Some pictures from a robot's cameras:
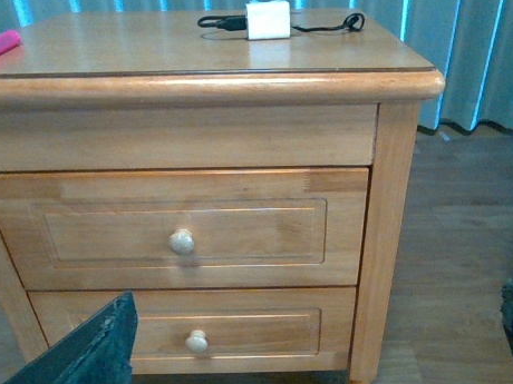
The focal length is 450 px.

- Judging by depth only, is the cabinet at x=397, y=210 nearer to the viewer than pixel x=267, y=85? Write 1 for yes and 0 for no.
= 0
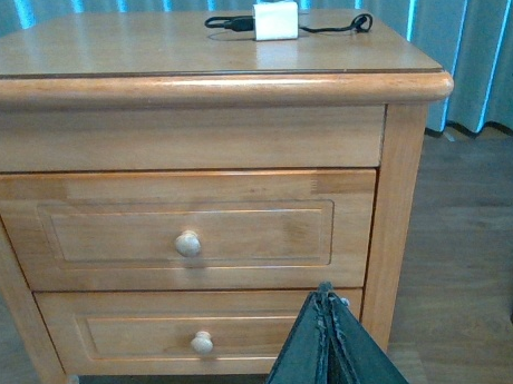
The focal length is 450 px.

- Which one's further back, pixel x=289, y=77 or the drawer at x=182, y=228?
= drawer at x=182, y=228
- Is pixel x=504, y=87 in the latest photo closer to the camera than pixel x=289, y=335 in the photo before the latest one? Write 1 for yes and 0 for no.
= 0
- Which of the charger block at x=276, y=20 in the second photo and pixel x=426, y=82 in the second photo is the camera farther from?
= charger block at x=276, y=20 in the second photo
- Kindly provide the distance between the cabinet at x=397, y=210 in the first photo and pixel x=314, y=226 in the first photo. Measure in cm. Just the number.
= 8.4
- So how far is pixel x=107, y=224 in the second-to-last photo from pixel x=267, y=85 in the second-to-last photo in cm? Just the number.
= 21.6
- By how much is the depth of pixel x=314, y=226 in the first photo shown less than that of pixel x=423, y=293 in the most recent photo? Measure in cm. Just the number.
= 38.0
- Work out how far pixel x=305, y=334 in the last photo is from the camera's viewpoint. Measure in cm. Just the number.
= 8.2
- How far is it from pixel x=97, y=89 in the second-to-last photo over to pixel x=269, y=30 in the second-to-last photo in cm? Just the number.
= 21.7
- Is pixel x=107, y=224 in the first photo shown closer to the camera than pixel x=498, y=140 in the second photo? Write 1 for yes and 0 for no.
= 1
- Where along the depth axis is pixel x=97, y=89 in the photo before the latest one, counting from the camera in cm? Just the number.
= 37.8
